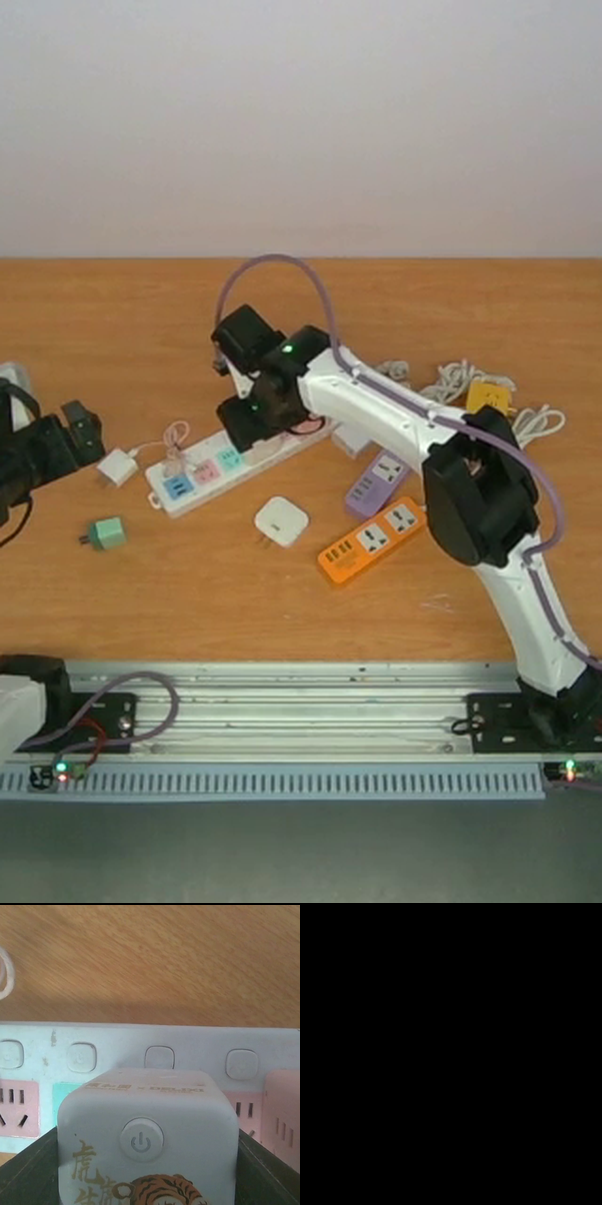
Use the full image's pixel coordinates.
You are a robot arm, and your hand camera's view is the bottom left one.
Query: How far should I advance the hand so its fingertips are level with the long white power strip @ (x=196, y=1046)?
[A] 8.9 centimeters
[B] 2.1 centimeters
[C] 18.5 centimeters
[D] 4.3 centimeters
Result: [D]
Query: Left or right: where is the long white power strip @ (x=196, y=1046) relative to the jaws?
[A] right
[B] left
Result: [A]
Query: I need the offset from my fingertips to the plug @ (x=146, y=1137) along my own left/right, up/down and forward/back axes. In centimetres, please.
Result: right by 0.0 centimeters / up by 2.0 centimeters / back by 1.8 centimeters
